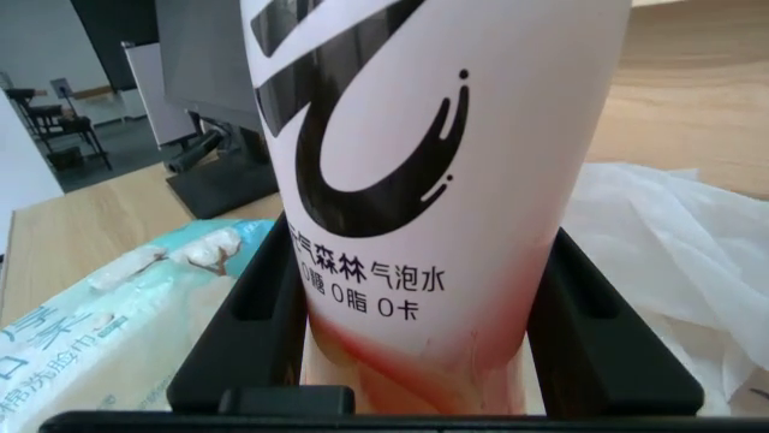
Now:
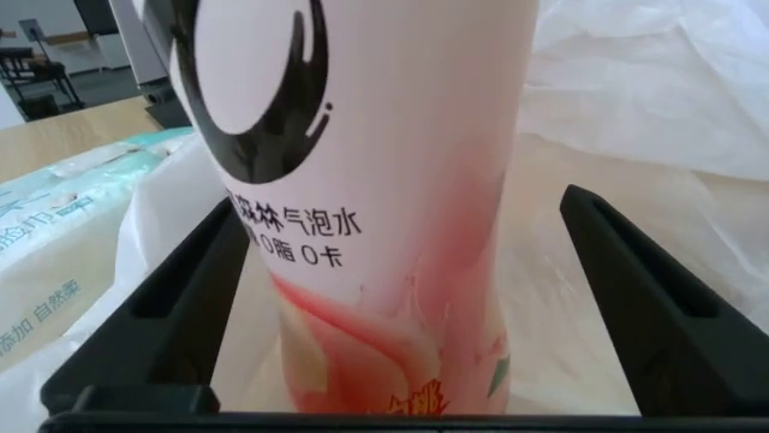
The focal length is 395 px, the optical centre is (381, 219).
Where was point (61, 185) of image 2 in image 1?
[100, 302]
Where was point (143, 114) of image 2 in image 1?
[164, 185]
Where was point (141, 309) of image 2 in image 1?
on the gripper
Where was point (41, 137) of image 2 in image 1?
[73, 211]
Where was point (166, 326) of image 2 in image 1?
on the gripper
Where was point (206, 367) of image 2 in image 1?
on the gripper
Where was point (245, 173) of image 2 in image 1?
moved
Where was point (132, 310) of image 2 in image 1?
on the gripper
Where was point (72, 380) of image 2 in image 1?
on the gripper
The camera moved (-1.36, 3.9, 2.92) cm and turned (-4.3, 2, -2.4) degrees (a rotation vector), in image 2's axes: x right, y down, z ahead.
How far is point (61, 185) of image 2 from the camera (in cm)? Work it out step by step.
In image 1: (100, 302)
Lens distortion: small
With the camera's turn undone = (100, 302) rotated by (4.3, -2, 2.4) degrees = (80, 261)
Disparity in y = 261 - 185 = 76 px
Pixels from centre = 261 - 219 = 42 px
Depth = (focal length * move down - pixels from centre * move ahead) / disparity = (395 * 3.9 - 42 * 2.92) / 76 = (1540.5 - 122.64) / 76 = 1417.86 / 76 = 18.7 cm
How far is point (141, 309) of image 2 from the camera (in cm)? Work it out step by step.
In image 1: it moves with the camera, so can't triangulate
Estimated depth ~ 7.7 cm
